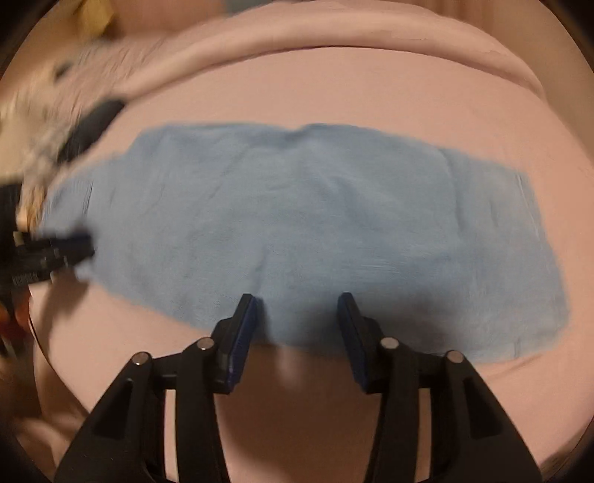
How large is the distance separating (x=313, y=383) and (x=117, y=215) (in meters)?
0.24

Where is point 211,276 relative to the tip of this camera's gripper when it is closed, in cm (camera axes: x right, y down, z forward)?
(-5.5, -1.5, 0.6)

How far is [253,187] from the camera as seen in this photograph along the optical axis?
16.0 centimetres

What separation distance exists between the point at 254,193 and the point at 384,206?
0.09 m

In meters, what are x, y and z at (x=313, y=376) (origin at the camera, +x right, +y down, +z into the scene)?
(0.008, 0.068, 0.102)

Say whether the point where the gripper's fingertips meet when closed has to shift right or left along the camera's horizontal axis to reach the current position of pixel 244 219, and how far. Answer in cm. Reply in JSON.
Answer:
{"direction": "left", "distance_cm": 3.6}

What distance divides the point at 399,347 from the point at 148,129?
1.348 ft

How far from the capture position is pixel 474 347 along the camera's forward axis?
8.8 cm

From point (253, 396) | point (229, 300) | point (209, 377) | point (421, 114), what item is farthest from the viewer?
point (421, 114)

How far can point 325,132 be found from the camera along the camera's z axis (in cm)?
16.9

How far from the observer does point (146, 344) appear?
0.401 ft

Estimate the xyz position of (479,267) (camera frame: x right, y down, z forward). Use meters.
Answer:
(0.109, 0.015, 0.103)

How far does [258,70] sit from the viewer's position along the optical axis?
29.0 cm

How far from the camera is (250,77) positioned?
0.917 ft

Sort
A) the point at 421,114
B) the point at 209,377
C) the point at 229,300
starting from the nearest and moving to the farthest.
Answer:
1. the point at 209,377
2. the point at 229,300
3. the point at 421,114

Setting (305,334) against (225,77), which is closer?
(305,334)

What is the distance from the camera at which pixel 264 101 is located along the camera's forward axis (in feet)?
0.75

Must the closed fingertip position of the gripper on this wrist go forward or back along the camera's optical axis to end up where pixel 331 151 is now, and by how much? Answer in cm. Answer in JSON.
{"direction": "forward", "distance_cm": 3.0}

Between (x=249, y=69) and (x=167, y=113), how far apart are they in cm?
15.7

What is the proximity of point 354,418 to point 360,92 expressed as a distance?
283 mm

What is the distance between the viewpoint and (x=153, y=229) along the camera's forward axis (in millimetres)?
165

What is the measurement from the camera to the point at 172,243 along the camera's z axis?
0.15 meters

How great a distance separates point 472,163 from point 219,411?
24.5 centimetres

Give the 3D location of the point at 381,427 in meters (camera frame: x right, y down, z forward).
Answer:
(0.022, 0.047, 0.041)

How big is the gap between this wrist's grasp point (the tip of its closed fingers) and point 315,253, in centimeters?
3.1

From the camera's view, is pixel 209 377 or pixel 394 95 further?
pixel 394 95

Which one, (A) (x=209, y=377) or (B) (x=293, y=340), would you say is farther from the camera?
(B) (x=293, y=340)
